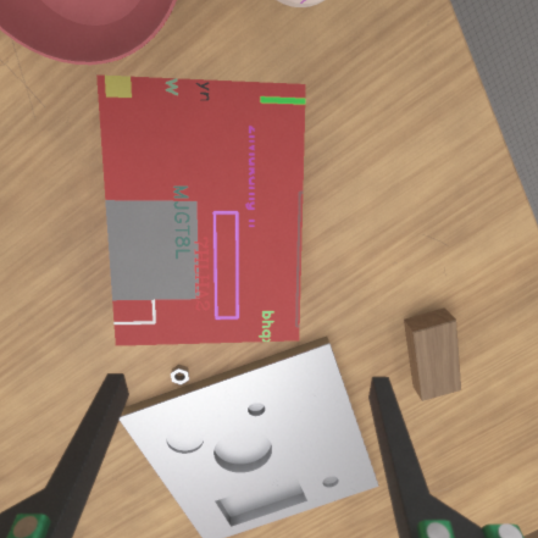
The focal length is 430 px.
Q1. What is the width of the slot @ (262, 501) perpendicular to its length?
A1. 4.1 centimeters.

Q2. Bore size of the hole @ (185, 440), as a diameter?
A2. 3.1 centimeters.

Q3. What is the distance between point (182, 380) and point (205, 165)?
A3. 17.0 centimeters.

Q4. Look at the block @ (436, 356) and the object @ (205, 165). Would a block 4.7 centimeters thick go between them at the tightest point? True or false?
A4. True.

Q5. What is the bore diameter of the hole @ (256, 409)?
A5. 1.5 centimeters.

